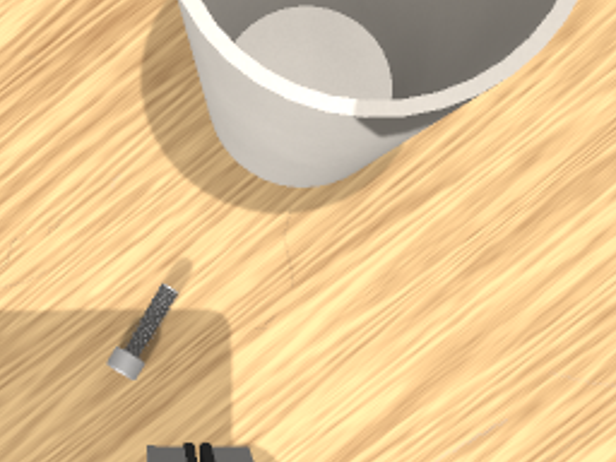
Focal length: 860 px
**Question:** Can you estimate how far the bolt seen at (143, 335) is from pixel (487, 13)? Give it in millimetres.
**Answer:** 111 mm

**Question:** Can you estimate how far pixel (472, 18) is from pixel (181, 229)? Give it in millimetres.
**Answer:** 89 mm

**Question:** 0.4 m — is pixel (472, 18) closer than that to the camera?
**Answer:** Yes

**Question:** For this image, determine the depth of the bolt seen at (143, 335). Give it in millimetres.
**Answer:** 227 mm

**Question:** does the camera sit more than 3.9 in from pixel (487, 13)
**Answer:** Yes

